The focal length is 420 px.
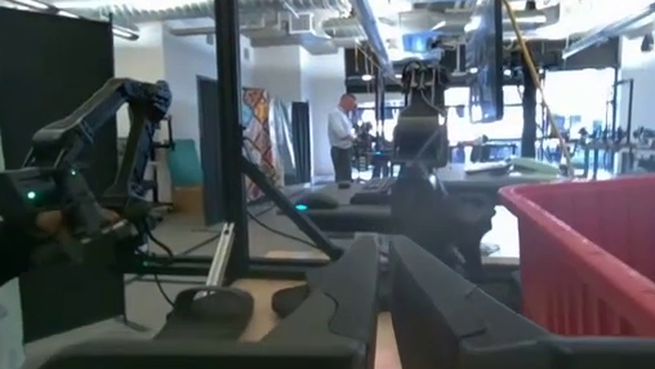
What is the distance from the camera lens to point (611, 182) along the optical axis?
19.17 inches

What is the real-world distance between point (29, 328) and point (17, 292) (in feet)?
0.824

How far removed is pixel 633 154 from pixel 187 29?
555.1 centimetres

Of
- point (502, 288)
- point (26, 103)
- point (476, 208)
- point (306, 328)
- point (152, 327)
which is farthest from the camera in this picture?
point (152, 327)

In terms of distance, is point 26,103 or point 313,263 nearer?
point 313,263

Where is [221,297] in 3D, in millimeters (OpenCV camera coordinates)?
(-154, 165, 622)

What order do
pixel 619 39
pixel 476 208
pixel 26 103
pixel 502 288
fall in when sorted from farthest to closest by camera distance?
pixel 619 39 > pixel 26 103 > pixel 502 288 > pixel 476 208

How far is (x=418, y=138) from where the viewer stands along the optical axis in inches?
23.53

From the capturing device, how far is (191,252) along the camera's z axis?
888 mm

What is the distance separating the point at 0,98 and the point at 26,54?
252 mm

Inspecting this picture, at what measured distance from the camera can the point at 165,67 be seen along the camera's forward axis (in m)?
5.257

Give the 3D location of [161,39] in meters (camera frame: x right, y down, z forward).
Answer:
(-2.038, -1.792, 5.221)

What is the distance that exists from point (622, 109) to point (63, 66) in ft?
18.119

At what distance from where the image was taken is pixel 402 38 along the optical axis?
18.509 feet

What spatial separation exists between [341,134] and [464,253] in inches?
182.44

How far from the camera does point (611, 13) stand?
4.742m

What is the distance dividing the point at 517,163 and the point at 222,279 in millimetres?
811

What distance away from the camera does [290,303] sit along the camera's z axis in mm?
620

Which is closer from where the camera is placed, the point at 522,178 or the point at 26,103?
the point at 522,178

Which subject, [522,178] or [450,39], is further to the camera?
[450,39]

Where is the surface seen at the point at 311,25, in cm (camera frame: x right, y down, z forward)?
(-21.0, -214.1, 560.5)

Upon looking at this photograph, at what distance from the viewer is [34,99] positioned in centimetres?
211.8

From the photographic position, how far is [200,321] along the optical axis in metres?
0.548
